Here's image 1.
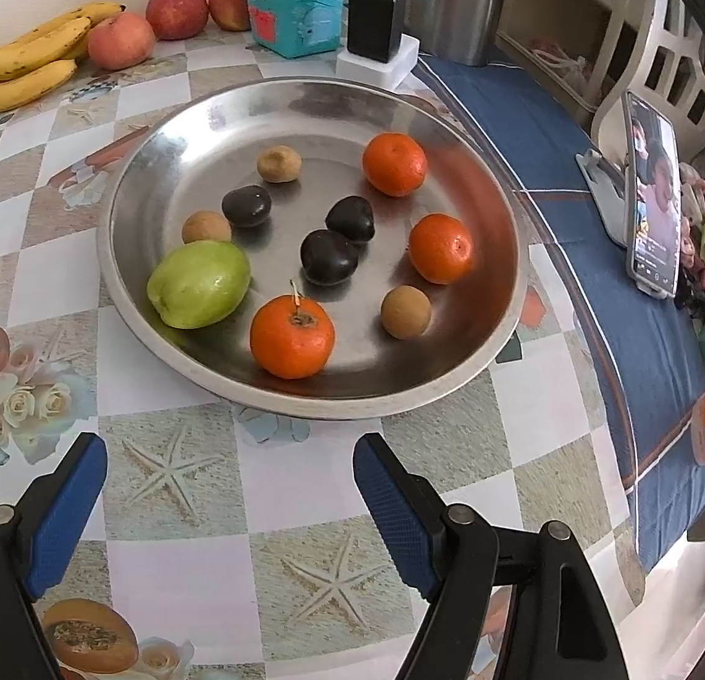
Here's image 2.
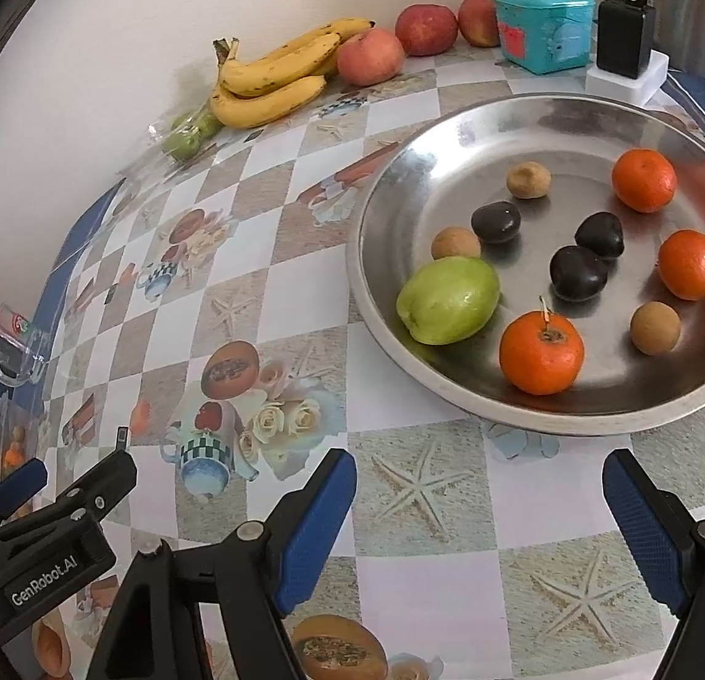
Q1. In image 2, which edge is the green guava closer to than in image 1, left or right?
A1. right

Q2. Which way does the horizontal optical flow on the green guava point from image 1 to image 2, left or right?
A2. right

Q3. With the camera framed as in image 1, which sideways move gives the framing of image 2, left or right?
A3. left

